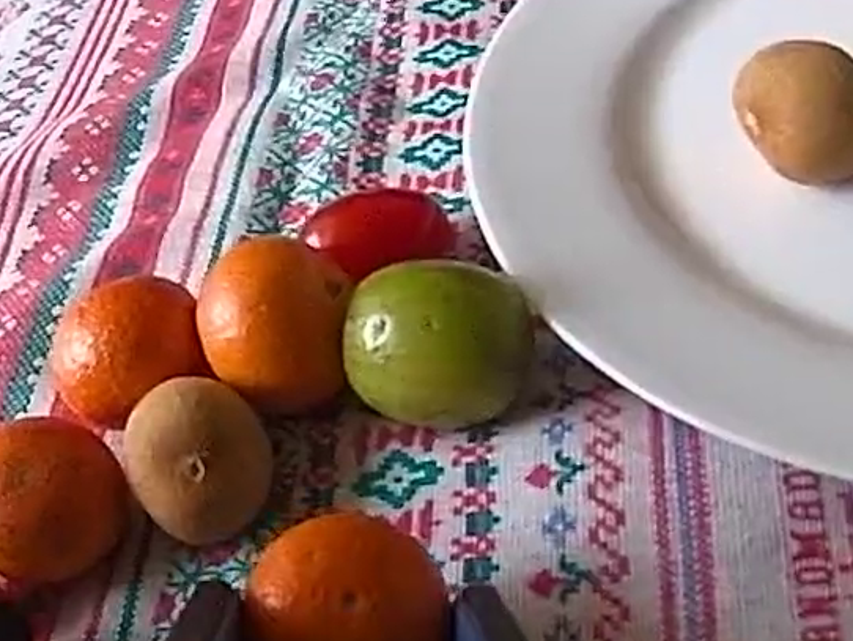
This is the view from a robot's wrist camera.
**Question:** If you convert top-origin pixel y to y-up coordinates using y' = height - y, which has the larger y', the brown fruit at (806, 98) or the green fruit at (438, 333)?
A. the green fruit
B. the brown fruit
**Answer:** B.

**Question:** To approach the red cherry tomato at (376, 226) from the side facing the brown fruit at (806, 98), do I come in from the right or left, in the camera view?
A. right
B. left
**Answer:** A.

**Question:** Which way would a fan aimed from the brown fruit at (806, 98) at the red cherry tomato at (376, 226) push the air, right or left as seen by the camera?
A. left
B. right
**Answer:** A.

